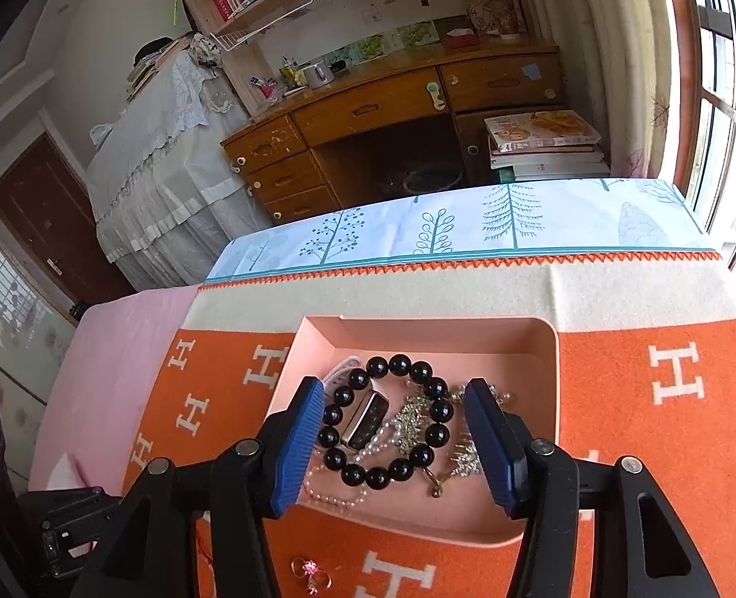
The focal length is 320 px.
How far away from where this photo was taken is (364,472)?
0.173 m

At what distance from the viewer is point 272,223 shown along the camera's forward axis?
1.430m

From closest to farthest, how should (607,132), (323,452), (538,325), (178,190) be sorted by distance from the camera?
1. (538,325)
2. (323,452)
3. (607,132)
4. (178,190)

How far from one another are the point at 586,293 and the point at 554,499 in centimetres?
20.6

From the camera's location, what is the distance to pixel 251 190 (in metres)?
1.209

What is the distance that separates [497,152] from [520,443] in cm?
68.5

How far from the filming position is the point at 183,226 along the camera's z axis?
1314 mm

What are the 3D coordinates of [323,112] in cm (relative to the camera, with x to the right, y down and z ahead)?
(-15.1, -59.1, 87.6)

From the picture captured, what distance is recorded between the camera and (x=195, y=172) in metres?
1.075

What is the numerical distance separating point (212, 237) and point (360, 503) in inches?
55.40

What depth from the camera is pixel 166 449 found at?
27.8 centimetres

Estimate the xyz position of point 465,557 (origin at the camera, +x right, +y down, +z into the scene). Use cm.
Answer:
(5.3, 15.0, 13.2)

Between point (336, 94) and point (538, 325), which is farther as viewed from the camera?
point (336, 94)

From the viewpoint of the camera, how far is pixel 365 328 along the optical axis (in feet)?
0.729

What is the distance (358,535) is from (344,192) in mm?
1160

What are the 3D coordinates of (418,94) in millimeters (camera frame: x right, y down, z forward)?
(131, -585, 759)

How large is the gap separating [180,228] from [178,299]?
0.775 meters

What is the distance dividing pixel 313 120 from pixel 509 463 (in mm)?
1068

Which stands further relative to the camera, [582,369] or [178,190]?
[178,190]

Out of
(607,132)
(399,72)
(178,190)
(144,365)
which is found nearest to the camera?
(607,132)

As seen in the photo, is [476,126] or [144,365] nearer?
[144,365]

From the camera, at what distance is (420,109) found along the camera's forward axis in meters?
0.797

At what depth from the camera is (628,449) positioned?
0.412 feet
